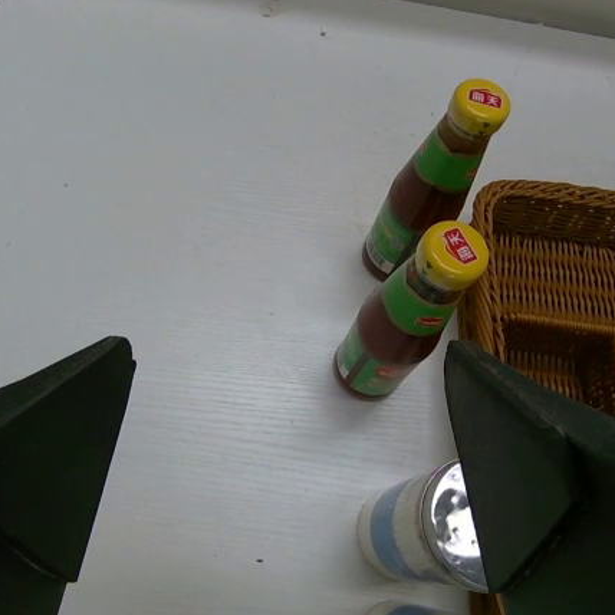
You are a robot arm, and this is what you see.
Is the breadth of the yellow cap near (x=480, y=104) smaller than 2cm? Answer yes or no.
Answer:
No
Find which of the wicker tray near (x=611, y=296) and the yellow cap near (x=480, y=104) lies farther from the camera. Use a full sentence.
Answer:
Checking the wicker tray near (x=611, y=296) against the yellow cap near (x=480, y=104), the farther from the camera turns out to be the wicker tray.
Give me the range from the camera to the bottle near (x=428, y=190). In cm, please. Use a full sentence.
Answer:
The camera sees the bottle near (x=428, y=190) at a depth of 36.7cm.
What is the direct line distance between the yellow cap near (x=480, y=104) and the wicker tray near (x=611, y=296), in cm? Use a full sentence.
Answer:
Measured in 3D, the distance from the yellow cap near (x=480, y=104) to the wicker tray near (x=611, y=296) is 26.5cm.
